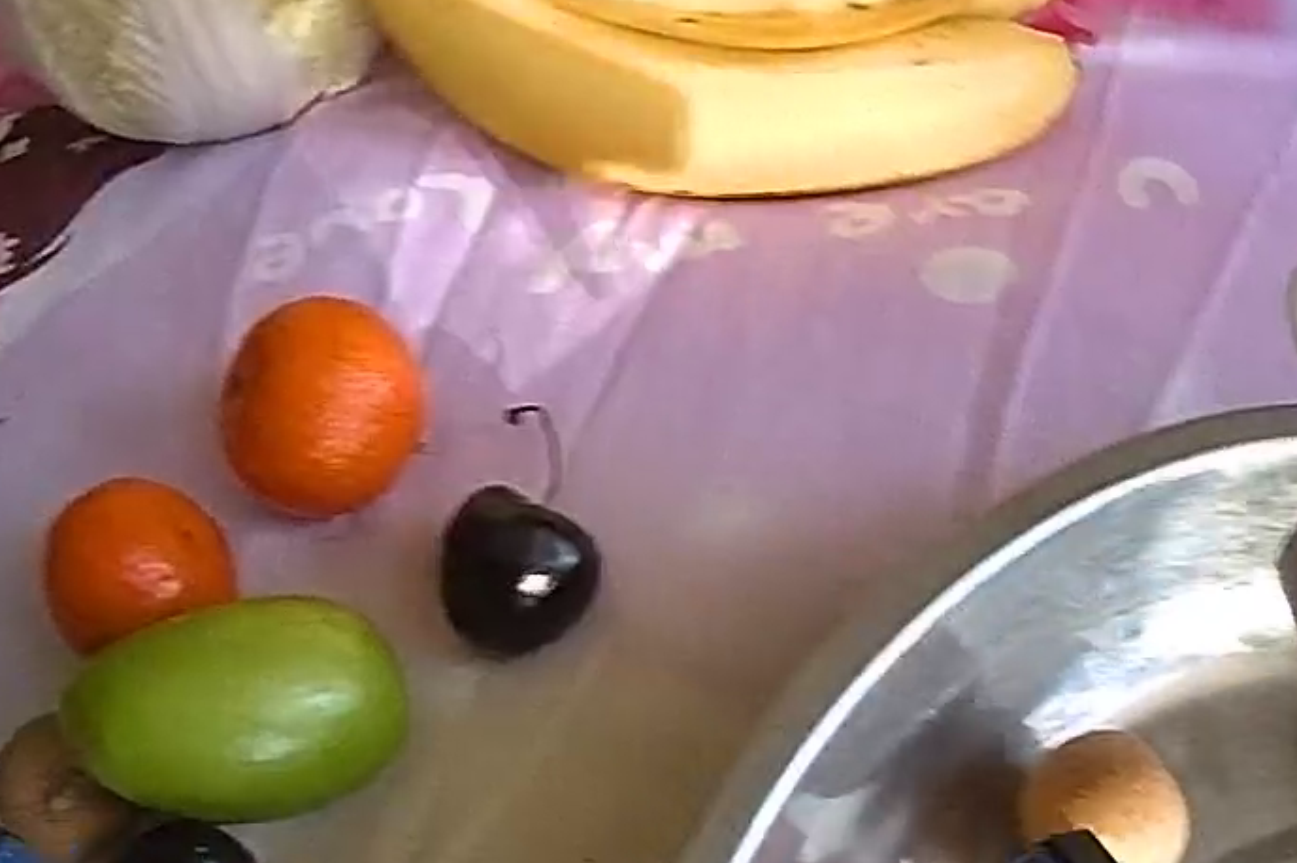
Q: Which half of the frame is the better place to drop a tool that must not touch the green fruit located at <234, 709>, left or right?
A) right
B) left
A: A
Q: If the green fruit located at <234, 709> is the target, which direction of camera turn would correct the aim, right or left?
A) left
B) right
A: A
